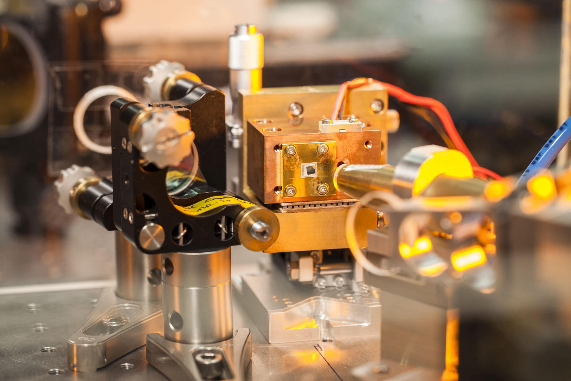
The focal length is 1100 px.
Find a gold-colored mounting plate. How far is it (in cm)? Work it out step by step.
Location: (309, 168)
Edge pixels: (281, 185), (336, 152)
Span in the image = √((336 - 281)² + (185 - 152)²) = 64 px
Real span ≈ 2.4 cm
Distance = focal length × real span / span in the image = 1100 × 2.4 / 64 = 41.2 cm
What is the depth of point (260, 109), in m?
0.45
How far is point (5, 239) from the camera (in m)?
0.57
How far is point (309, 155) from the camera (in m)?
0.41
